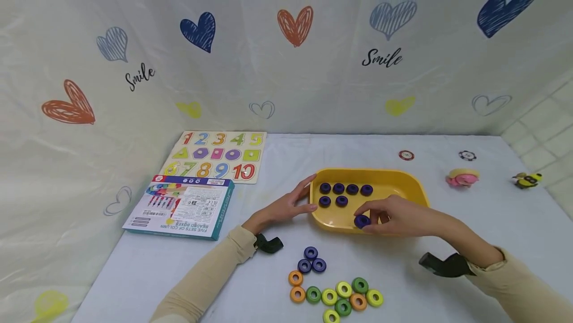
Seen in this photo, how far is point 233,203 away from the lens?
55.0cm

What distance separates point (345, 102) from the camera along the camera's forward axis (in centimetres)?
60.5

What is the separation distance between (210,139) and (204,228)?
349 mm

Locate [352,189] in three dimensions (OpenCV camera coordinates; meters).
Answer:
(0.181, 0.078, 0.524)

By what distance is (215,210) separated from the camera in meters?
0.50

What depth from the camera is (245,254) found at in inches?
16.97

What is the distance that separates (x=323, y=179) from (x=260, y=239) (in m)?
0.22

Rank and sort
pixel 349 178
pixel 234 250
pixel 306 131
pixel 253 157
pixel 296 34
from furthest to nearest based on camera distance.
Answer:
pixel 306 131
pixel 253 157
pixel 349 178
pixel 296 34
pixel 234 250

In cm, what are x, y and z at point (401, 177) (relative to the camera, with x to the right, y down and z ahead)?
(27.6, 4.0, 47.9)

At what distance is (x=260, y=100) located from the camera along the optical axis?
61.2 centimetres

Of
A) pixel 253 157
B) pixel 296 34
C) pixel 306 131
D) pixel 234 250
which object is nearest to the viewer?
pixel 234 250

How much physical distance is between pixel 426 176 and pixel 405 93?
0.25 m

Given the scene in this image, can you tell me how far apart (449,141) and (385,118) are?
201 mm

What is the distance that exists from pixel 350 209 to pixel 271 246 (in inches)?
8.25

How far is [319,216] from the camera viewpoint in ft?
1.69

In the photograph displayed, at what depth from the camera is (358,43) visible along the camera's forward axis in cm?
46.8

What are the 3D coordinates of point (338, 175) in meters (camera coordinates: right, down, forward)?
(0.149, 0.039, 0.530)

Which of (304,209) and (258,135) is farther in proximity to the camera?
(258,135)

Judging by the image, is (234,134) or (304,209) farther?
(234,134)

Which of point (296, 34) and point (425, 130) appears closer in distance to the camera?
point (296, 34)

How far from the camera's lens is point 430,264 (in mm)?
335

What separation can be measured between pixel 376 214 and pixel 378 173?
136mm

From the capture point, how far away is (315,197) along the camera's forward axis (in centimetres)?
53.4
